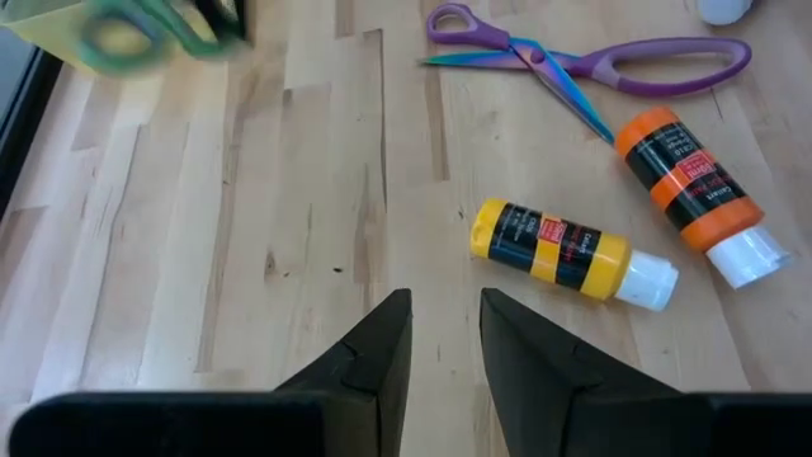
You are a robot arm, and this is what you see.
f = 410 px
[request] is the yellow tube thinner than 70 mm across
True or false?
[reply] true
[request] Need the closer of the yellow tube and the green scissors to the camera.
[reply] the yellow tube
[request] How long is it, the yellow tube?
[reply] 98 mm
